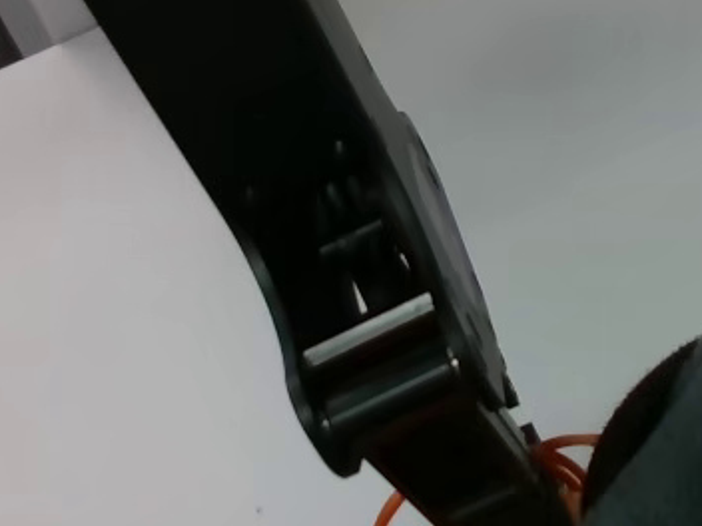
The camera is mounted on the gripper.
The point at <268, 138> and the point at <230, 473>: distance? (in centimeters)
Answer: 26.2
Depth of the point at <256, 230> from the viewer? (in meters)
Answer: 0.163
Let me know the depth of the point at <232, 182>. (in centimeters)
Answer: 16.1
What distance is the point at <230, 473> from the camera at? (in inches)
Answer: 15.9
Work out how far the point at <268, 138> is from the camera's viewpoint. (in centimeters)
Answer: 15.8
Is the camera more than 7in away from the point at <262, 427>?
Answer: yes
